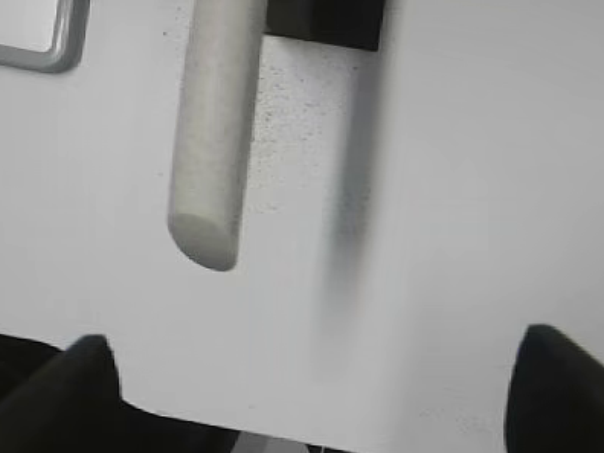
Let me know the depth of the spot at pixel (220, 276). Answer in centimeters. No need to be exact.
Somewhere near 35 centimeters.

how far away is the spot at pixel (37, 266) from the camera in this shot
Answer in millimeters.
Looks like 359 millimeters.

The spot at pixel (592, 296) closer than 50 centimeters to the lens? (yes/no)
yes

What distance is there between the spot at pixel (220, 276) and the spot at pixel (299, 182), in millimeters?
Roughly 58 millimeters.

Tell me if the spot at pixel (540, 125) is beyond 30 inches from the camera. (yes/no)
no

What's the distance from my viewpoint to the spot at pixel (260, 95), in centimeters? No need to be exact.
Maybe 35 centimeters.

